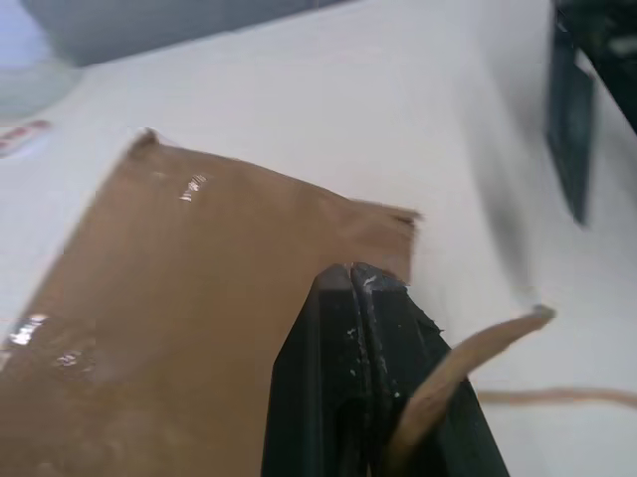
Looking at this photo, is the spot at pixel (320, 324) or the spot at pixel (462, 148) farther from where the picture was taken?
the spot at pixel (462, 148)
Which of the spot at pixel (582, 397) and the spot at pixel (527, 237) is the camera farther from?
the spot at pixel (527, 237)
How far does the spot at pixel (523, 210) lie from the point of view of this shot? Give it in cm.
23.0 cm
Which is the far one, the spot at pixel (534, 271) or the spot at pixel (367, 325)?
the spot at pixel (534, 271)
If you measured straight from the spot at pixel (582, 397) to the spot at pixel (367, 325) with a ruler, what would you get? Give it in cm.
14.3 cm
